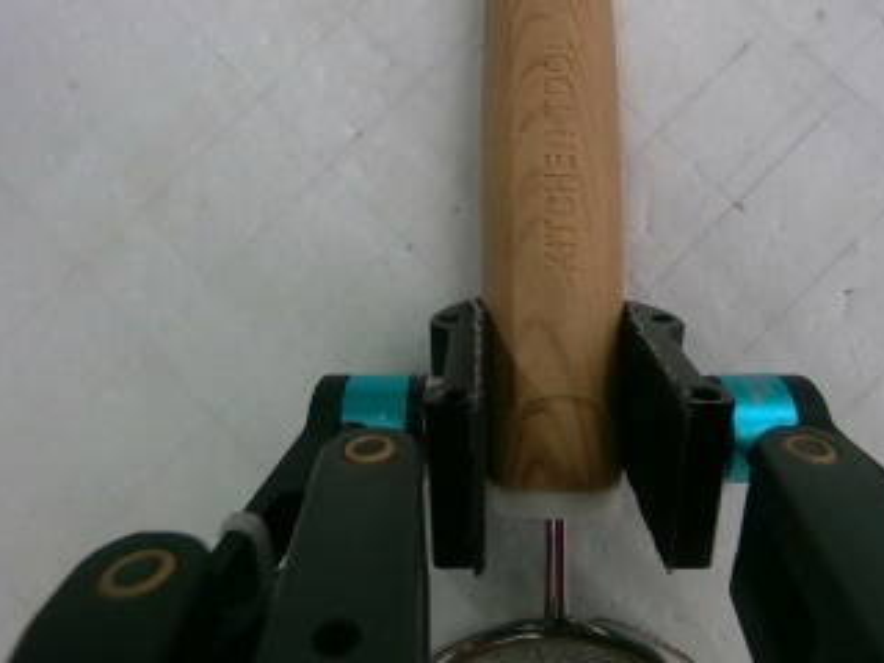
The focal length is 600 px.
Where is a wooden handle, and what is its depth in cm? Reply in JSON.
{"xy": [551, 227], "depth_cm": 8.4}
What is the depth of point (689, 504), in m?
0.07
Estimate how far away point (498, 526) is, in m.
0.10
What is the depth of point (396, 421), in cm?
7.1
